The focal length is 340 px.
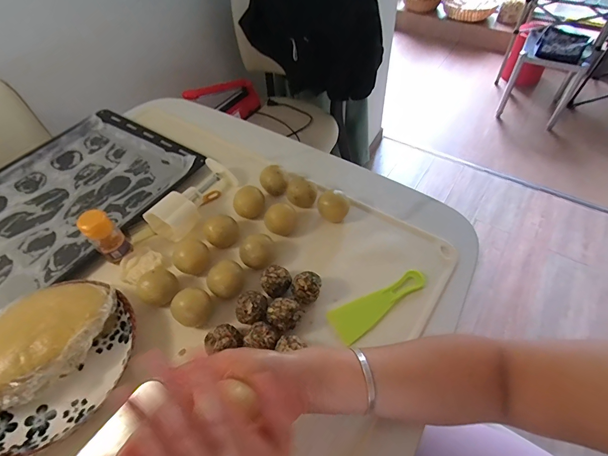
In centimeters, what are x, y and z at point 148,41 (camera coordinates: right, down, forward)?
(-58.9, -71.2, 133.7)

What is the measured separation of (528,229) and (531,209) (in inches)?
4.37

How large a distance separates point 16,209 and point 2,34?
1.02 meters

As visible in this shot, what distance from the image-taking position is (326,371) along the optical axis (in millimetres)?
311

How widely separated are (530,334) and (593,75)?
3.805 ft

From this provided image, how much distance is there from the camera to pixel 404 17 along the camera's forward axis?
6.906 feet

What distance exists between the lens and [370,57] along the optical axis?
101.2 cm

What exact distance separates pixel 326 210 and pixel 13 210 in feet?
1.66

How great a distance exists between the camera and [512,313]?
110.4 cm

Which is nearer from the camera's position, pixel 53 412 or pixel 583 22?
pixel 53 412

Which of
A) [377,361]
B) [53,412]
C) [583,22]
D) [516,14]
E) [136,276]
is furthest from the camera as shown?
[516,14]

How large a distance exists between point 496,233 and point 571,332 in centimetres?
38.5

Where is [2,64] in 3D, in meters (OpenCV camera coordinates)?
(-1.032, -0.562, 1.226)

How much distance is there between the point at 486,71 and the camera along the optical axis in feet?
5.55

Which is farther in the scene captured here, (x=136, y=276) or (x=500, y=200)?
(x=500, y=200)

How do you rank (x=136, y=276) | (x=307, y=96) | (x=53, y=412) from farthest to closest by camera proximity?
(x=307, y=96), (x=136, y=276), (x=53, y=412)

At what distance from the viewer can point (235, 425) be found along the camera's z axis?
22.9 centimetres

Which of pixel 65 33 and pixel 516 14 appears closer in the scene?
pixel 65 33

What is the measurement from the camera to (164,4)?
1262 mm

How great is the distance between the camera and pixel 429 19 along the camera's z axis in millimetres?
1990

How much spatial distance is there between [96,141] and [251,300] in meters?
0.49

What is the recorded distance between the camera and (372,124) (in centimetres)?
147.4

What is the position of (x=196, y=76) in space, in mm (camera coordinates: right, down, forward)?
(-442, -626, 1435)
